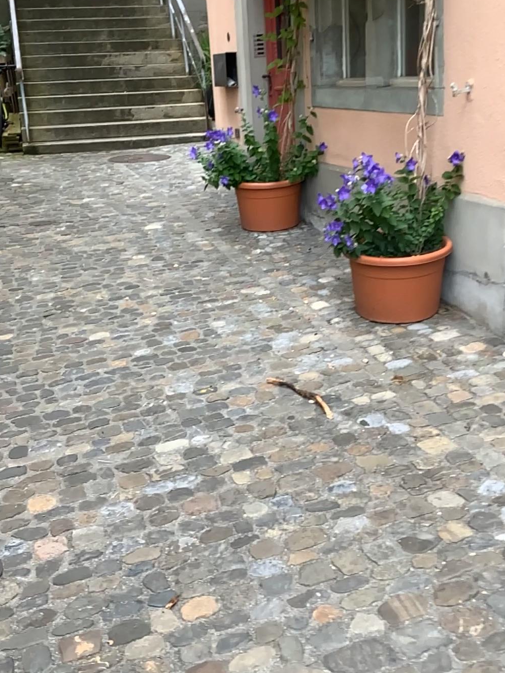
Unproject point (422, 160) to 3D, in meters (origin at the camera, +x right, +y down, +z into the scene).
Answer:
(0.87, -0.90, 4.12)

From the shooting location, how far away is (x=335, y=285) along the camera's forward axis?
460cm

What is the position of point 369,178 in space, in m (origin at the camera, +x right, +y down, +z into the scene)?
(0.57, -0.77, 3.95)

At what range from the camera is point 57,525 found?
2.62m

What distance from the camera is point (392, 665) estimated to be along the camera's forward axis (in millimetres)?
1976

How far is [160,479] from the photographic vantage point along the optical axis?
112 inches

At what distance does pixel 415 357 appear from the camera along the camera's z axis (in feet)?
12.0

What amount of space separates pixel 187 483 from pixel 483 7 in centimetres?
245

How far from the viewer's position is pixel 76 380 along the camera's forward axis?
3.64 metres

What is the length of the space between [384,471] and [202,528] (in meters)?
0.68

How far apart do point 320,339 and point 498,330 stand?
84cm

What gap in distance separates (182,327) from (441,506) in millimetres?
1932

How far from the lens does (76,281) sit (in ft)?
16.0

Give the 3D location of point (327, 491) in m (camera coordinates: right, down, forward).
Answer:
(0.25, 0.52, 2.72)

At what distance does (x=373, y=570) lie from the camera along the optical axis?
231 centimetres

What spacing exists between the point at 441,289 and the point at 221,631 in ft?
8.48

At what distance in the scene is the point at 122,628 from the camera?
85.2 inches
